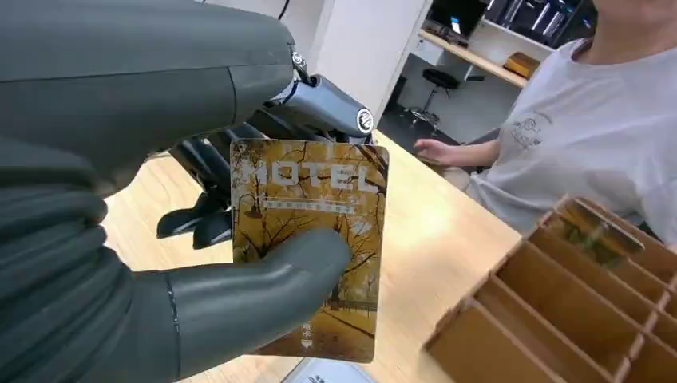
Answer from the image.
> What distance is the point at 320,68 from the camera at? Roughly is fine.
43 centimetres.
